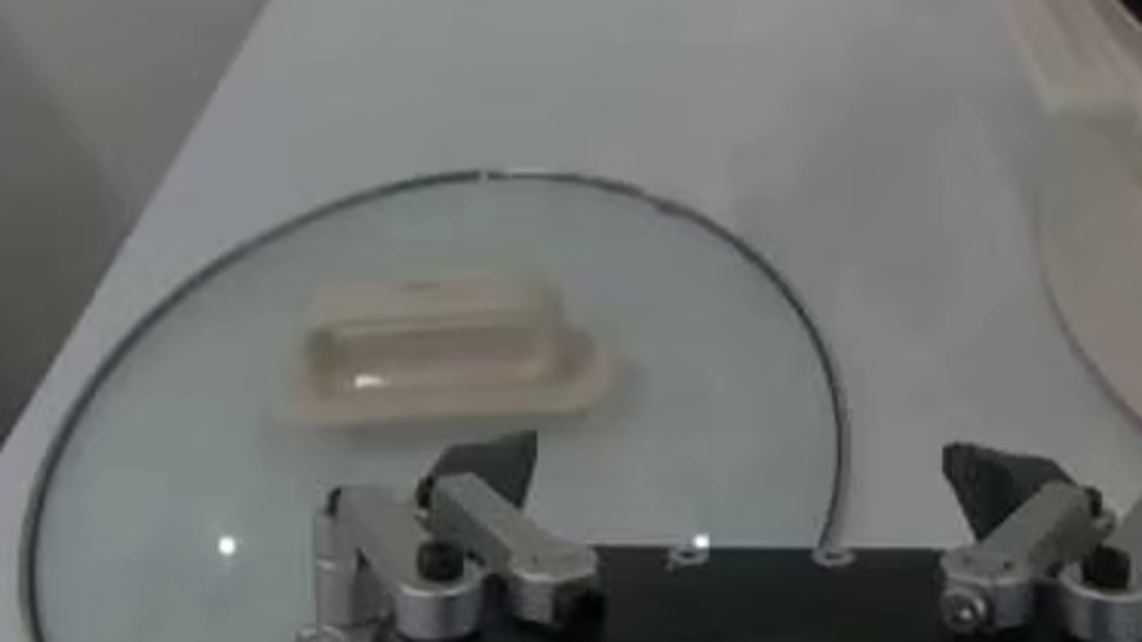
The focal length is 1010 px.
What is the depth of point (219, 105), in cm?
52.0
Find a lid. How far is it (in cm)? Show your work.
Position in the image: (182, 486)
Edges: (32, 633), (774, 276)
Span in pixels = √((774 - 32)² + (633 - 276)²) = 823 px
Actual span ≈ 27.5 cm
Depth = focal length × actual span / span in pixels = 1010 × 27.5 / 823 = 33.7 cm
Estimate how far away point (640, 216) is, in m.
0.445
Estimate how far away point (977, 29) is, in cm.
56.7
